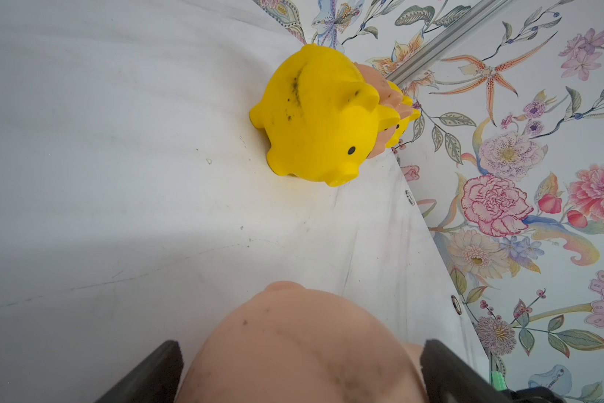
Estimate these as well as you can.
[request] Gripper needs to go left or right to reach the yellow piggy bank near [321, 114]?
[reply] right
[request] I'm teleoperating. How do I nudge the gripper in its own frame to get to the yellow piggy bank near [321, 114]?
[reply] 0.6 in to the right, 2.6 in up, 5.5 in forward
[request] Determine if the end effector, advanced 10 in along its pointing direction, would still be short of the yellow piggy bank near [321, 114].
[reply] no
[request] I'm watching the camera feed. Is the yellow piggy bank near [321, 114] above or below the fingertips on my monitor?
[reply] above
